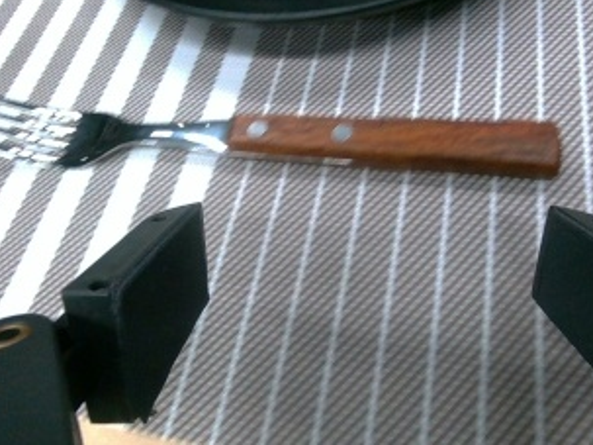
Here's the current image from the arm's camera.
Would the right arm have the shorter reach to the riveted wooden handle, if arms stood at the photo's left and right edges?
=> yes
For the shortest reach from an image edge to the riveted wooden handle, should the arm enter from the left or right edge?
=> right
